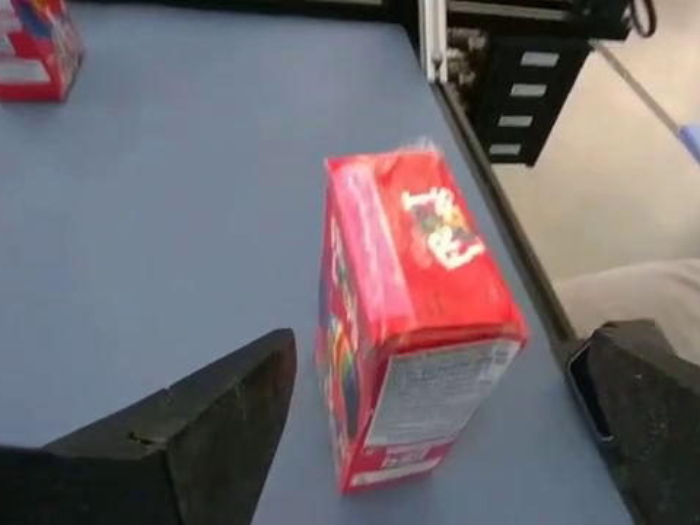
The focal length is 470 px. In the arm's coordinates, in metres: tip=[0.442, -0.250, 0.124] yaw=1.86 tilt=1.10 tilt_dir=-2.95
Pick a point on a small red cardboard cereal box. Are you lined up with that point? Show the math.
Small red cardboard cereal box: at (16, 37)
Going straight down, the gripper lands at: (428, 385)
Gap right in the image ≈ -0.237 m
Gap up in the image ≈ 0.235 m
Image right, in the arm's axes = (cos(yaw), sin(yaw)) = (cos(1.86), sin(1.86)) = (-0.285, 0.958)
Image up, in the arm's axes = (-sin(yaw), cos(yaw)) = (-0.958, -0.285)
Move = gap right × image right + gap up × image up = -0.237 × (-0.285, 0.958) + 0.235 × (-0.958, -0.285) = (-0.158, -0.294) m
Goal = tip + move = (0.442, -0.250) + (-0.158, -0.294) = (0.284, -0.544) m
Length of the move = √((-0.158)² + (-0.294)²) = 0.334 m
Lined up (within 0.02 m)? 0.334 ≥ 0.02, so no
